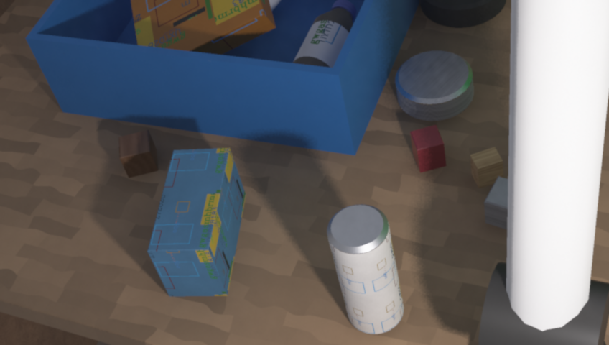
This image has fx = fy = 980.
Q: Depth reading at the box at (x=198, y=223) in inches? Format: JSON
A: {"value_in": 36.9}
Q: How far is the block at (x=486, y=167) to the box at (x=198, y=223) in inches? Format: JSON
A: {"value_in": 11.5}
Q: What is the distance between the camera and the can at (x=434, y=85) in inches? Format: JSON
A: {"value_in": 41.9}
Q: How far is the point at (x=87, y=49) away from the can at (x=434, y=85) in inches? Format: JSON
A: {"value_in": 15.2}
Q: What's the camera's distance to the point at (x=372, y=85) in inches? Format: JSON
A: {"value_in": 42.7}
